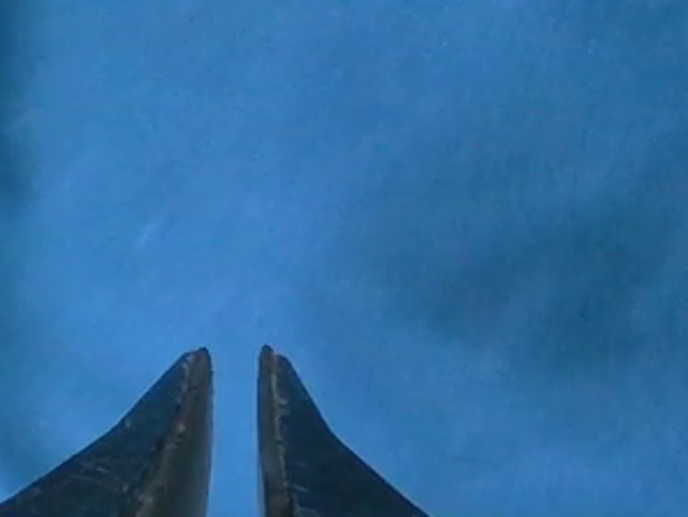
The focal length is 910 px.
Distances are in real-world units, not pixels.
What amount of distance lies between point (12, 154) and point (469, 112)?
0.298ft

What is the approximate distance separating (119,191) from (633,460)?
0.409 ft

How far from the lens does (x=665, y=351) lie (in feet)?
0.610

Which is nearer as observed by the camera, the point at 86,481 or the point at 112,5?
the point at 86,481

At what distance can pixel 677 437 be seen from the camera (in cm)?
19.8

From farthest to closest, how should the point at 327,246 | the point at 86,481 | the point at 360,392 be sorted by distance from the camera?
the point at 360,392
the point at 327,246
the point at 86,481

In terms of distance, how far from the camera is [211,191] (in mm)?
180

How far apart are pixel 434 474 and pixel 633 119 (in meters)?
0.097

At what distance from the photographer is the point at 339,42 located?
0.157m

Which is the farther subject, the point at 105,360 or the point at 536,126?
the point at 105,360

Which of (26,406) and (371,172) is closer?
(371,172)

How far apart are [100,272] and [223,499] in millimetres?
72

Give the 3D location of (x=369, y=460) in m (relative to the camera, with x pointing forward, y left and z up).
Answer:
(0.216, -0.006, -0.047)

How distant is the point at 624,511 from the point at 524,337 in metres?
0.055

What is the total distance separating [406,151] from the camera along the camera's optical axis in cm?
16.9

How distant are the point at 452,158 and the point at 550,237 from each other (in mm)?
25

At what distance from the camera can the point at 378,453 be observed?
0.214 m

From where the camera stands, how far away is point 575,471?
20.8cm

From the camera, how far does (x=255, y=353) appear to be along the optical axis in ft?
0.666

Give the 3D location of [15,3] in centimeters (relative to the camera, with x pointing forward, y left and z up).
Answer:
(16.0, 6.0, 4.6)

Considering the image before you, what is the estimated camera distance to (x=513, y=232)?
0.176m

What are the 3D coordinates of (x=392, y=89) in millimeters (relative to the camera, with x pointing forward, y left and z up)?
(161, -8, 30)

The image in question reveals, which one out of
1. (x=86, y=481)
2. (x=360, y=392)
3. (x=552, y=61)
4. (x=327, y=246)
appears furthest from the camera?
(x=360, y=392)
